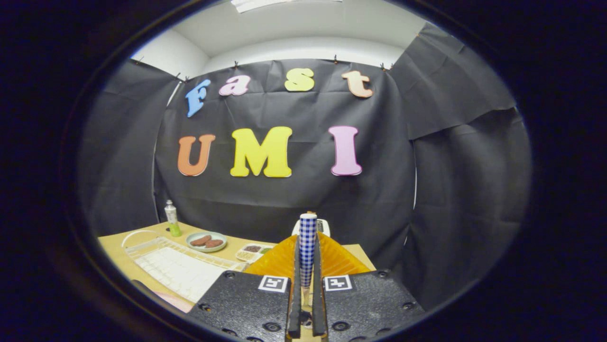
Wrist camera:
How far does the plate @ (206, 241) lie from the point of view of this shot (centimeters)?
Approximately 53.0 cm

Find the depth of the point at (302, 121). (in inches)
Approximately 31.0 in

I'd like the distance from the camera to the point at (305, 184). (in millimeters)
Approximately 758 mm

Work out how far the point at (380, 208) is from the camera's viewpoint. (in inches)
Approximately 28.8 in

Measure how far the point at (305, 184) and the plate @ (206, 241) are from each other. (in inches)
Approximately 23.4 in

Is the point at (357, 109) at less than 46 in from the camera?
Yep

